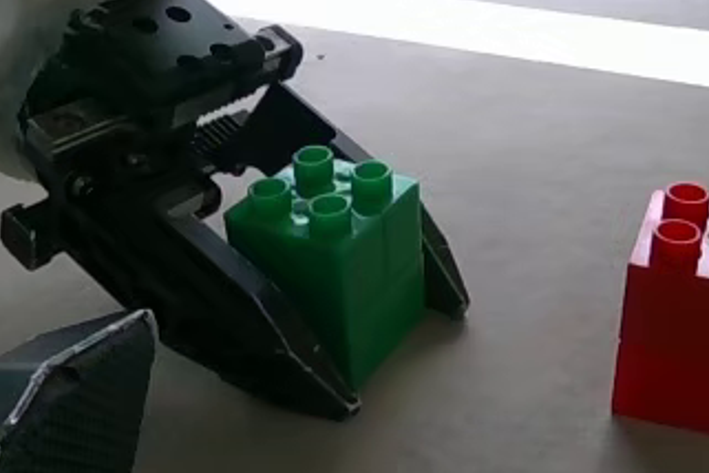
Question: After rotating this photo by 360 degrees, is the red cube at column 707, row 312 to the right or left of the green cube at column 334, row 250?
Answer: Right

Question: Would a block dropped immediately to the image-right of the red cube at column 707, row 312 crowd the space between the red cube at column 707, row 312 and the green cube at column 334, row 250?
Answer: No

